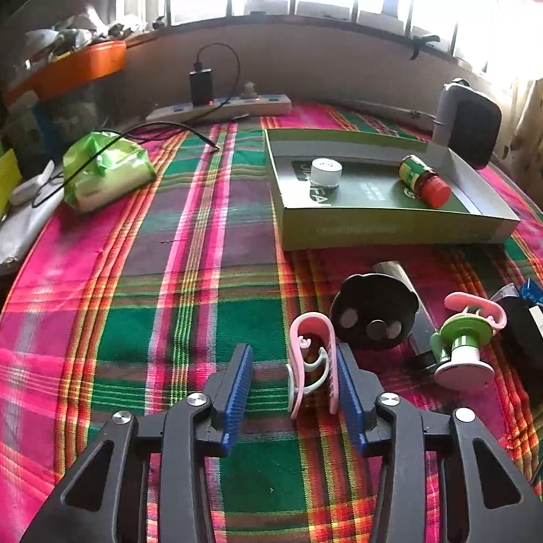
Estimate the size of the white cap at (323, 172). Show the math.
Real span ≈ 2.7 cm
Endpoints: (310, 171), (341, 174)
Apparent span = √((341 - 310)² + (174 - 171)²) = 31 px
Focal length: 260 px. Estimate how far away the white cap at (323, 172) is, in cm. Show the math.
Depth = focal length × real span / apparent span = 260 × 2.7 / 31 = 22.6 cm
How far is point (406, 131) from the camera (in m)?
0.389
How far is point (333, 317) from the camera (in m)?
0.124
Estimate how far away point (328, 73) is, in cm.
43.1
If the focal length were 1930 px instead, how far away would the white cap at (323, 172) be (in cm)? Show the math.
Depth = focal length × real span / apparent span = 1930 × 2.7 / 31 = 168.1 cm
